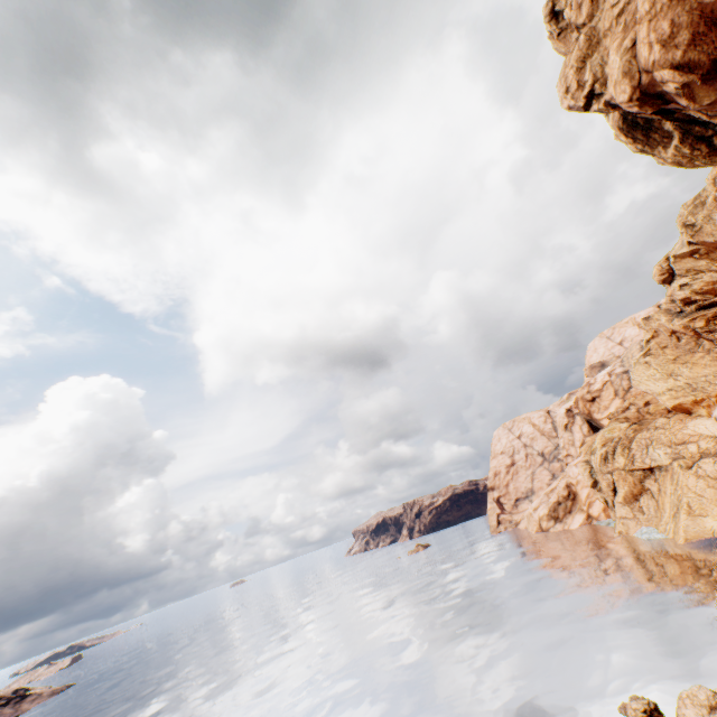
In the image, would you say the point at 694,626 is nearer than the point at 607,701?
No

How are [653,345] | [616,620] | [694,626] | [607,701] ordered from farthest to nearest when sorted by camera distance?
[653,345], [616,620], [694,626], [607,701]

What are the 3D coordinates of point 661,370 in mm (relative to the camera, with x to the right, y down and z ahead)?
(47470, 1843, 56156)

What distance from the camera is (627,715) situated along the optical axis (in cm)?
2031

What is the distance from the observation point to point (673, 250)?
43000 millimetres

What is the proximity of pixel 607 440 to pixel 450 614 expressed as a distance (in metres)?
40.4

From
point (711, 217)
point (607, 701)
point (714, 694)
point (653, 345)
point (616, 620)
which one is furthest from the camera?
point (653, 345)

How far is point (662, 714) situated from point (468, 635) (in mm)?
22393

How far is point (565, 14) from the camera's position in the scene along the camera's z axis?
17.4 m

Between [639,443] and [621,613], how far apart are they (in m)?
34.8

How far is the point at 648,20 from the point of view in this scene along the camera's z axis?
11.7m

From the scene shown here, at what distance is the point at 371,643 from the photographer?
154 ft

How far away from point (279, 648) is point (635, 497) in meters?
62.8

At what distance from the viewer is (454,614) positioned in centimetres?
4681

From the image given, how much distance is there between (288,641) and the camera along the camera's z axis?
6306 centimetres

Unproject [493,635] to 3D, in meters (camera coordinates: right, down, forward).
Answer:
(13.77, 28.28, 36.56)

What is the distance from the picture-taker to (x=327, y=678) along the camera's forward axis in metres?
40.9

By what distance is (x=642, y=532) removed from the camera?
5103cm

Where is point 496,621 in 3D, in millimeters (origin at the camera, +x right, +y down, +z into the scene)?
(15389, 29221, 39875)

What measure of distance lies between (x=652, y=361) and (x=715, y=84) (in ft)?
194

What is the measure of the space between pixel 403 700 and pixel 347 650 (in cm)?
2051

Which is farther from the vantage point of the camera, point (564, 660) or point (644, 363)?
point (644, 363)

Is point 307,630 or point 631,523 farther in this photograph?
point 307,630
